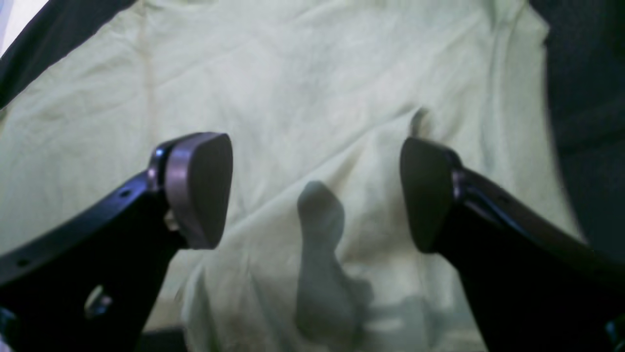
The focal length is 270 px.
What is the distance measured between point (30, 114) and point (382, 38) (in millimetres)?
489

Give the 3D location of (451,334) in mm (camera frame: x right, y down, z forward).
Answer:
(82, 94, 158)

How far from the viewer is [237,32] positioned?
25.1 cm

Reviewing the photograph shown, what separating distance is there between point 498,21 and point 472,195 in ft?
0.553

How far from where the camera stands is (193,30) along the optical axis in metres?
0.272

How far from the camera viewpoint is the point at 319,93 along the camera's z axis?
0.692 ft

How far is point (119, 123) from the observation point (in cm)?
29.8

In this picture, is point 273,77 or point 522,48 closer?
point 522,48

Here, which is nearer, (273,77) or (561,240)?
(561,240)

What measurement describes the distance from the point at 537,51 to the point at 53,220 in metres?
0.496

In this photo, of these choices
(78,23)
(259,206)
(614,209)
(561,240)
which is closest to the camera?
(561,240)

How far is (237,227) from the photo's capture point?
221 mm

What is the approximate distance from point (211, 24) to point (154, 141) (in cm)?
13.0

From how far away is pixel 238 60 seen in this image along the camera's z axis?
24.7 cm

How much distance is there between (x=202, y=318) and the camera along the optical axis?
218 millimetres

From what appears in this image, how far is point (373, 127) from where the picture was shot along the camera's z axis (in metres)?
0.191

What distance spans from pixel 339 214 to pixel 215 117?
0.148m

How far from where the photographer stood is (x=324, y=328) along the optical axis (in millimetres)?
184

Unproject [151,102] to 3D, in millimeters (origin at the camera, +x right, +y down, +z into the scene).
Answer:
(-172, -79, 284)

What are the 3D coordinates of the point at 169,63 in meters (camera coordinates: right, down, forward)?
(-0.152, -0.119, 0.280)

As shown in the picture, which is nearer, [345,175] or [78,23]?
[345,175]

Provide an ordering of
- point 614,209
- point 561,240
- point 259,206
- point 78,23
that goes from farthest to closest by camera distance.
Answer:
point 78,23, point 259,206, point 614,209, point 561,240

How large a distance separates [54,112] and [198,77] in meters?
0.250
